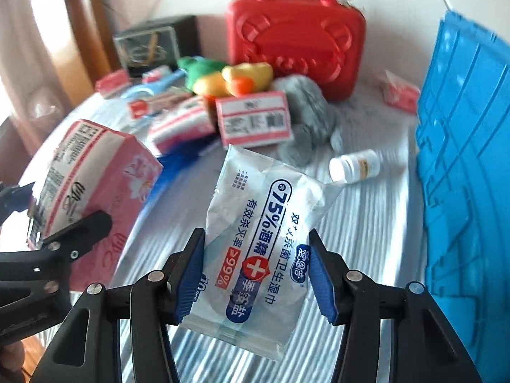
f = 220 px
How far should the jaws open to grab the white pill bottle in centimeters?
4.6
